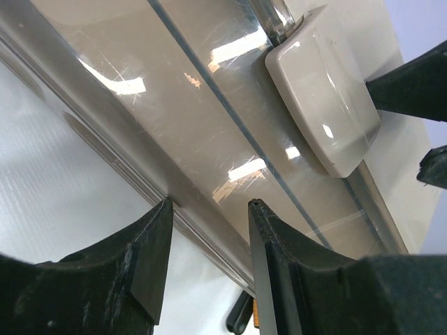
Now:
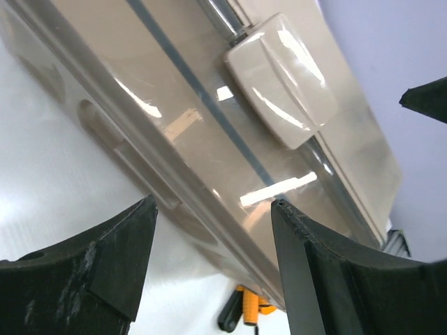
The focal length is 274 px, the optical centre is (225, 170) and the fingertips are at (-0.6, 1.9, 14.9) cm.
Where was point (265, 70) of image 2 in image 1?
[319, 79]
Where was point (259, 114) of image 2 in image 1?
[307, 134]
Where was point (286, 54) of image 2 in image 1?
[339, 60]
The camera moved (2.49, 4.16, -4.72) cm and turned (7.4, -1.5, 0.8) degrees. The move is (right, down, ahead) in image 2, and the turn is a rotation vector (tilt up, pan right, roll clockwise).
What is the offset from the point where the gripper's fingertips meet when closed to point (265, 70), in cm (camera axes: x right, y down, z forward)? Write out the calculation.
In image 1: (319, 79)
Lens distortion: small
Corrected for the turn = (319, 79) rotated by (-7.4, 1.5, -0.8) degrees = (323, 115)
Disparity in x = 323 - 265 = 58 px
Pixels from centre = 323 - 225 = 98 px
Depth = (focal length * move right - pixels from centre * move ahead) / disparity = (274 * 2.49 - 98 * (-4.72)) / 58 = (682.26 - (-462.56)) / 58 = 1144.82 / 58 = 19.7 cm
Right of the camera = (x - centre x) * depth / focal length = (265 - 225) * 19.7 / 274 = 2.9 cm
Down from the camera = (y - centre y) * depth / focal length = (70 - 170) * 19.7 / 274 = -7.2 cm
Offset = (right, down, depth) - fingertips = (2.9, -7.2, 19.7) - (-0.6, 1.9, 14.9) = (3.5, -9.1, 4.8) cm
Would closing now pinch that exact spot? no
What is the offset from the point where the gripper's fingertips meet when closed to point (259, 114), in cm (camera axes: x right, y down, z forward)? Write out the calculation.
In image 1: (307, 134)
Lens distortion: small
Corrected for the turn = (307, 134) rotated by (-7.4, 1.5, -0.8) degrees = (314, 168)
Disparity in x = 314 - 259 = 55 px
Pixels from centre = 314 - 225 = 89 px
Depth = (focal length * move right - pixels from centre * move ahead) / disparity = (274 * 2.49 - 89 * (-4.72)) / 55 = (682.26 - (-420.08)) / 55 = 1102.34 / 55 = 20.0 cm
Right of the camera = (x - centre x) * depth / focal length = (259 - 225) * 20.0 / 274 = 2.5 cm
Down from the camera = (y - centre y) * depth / focal length = (114 - 170) * 20.0 / 274 = -4.1 cm
Offset = (right, down, depth) - fingertips = (2.5, -4.1, 20.0) - (-0.6, 1.9, 14.9) = (3.1, -6.0, 5.1) cm
Would closing now pinch that exact spot? no
